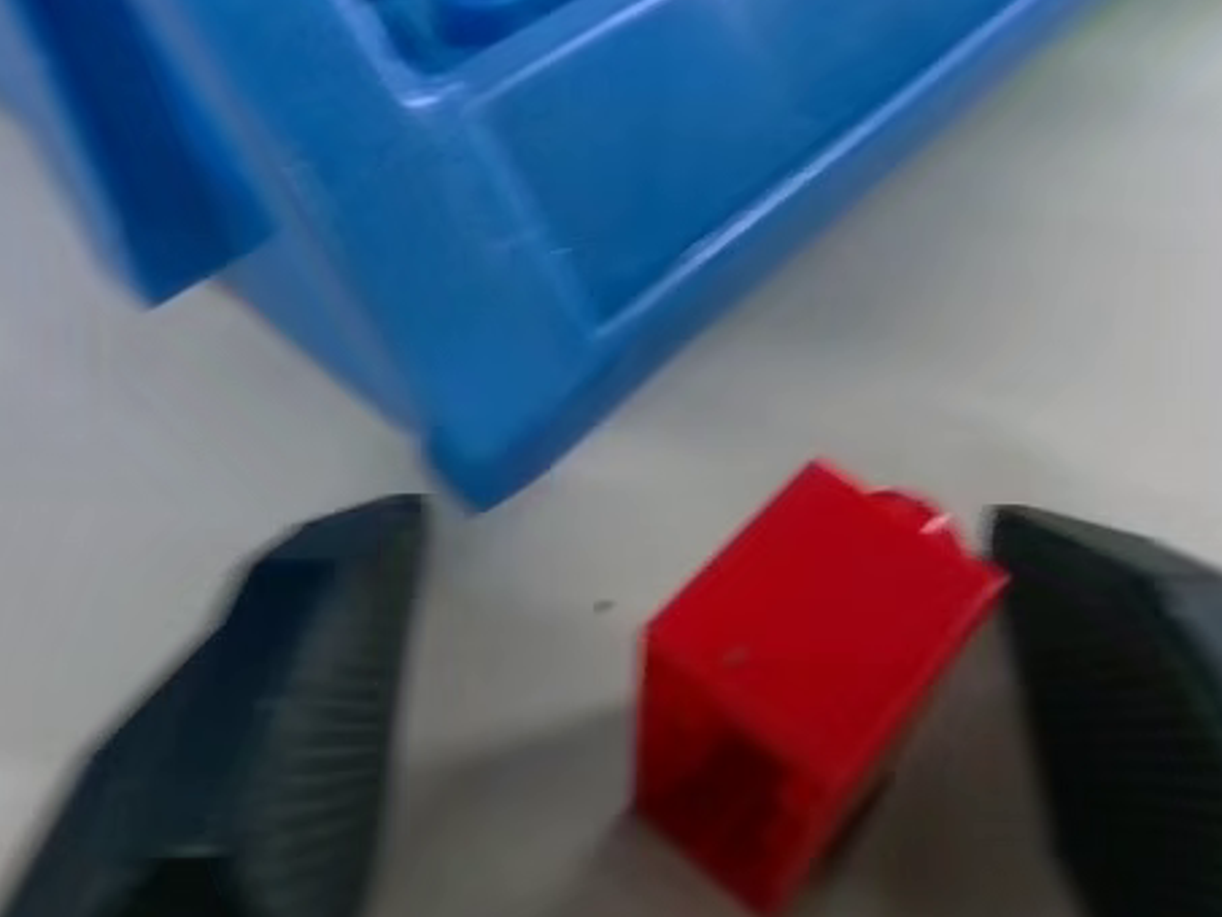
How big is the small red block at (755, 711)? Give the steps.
Actual span ≈ 3.5 cm
Opposite edges: (666, 835), (911, 500)
Span in pixels = sqrt((911 - 666)^2 + (835 - 500)^2) = 415 px
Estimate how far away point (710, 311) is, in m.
0.098
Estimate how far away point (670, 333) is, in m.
0.094
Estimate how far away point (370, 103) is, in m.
0.078
